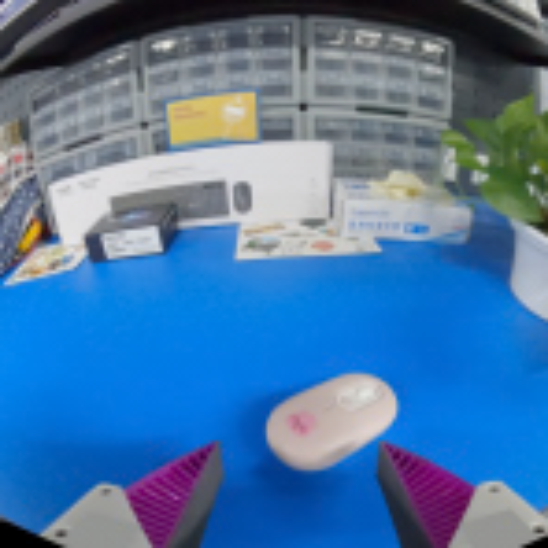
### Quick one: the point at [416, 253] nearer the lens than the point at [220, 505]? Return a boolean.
false

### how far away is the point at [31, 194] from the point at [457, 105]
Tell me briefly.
Somewhere around 1016 mm.

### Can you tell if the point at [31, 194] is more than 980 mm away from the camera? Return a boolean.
false

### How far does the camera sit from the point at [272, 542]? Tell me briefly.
Somewhere near 146 mm.

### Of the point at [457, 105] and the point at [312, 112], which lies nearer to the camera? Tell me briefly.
the point at [312, 112]

